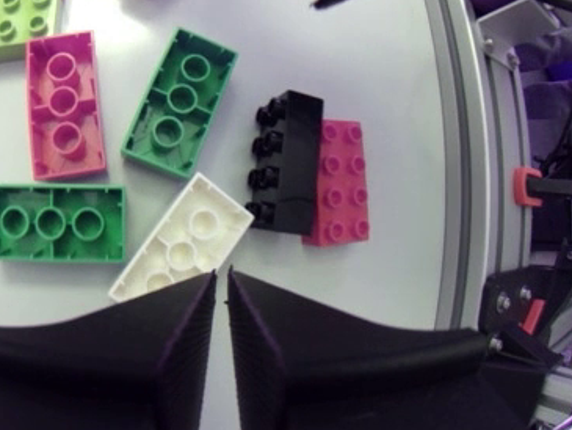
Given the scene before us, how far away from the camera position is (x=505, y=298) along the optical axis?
206 mm

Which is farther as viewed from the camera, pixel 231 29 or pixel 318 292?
pixel 318 292

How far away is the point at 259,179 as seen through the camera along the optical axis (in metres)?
0.16

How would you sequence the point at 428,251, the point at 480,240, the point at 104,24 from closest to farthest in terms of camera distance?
1. the point at 104,24
2. the point at 480,240
3. the point at 428,251

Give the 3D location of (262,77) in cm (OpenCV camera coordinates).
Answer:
(-1.1, -7.3, 18.0)

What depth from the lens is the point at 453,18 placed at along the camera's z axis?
0.723 ft

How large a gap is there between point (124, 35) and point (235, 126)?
0.07m

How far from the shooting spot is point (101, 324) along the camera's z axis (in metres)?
0.06

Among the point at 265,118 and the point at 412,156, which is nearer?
the point at 265,118

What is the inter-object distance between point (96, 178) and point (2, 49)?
0.08 metres

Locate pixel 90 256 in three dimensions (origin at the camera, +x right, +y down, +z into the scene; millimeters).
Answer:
(-79, 19, 130)

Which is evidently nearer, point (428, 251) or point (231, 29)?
point (231, 29)

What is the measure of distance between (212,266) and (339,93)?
125mm

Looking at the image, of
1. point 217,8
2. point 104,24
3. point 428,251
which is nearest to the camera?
point 104,24

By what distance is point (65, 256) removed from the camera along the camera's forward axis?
0.412ft

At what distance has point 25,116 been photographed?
0.13 m

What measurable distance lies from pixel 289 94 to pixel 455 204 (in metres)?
0.15

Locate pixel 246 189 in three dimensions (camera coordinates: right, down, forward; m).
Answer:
(-0.019, -0.013, 0.177)

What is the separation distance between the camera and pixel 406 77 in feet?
0.75

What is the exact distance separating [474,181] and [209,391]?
0.678 feet

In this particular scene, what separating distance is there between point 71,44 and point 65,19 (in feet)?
0.11

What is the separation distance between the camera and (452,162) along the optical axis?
0.24m

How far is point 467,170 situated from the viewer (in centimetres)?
22.6
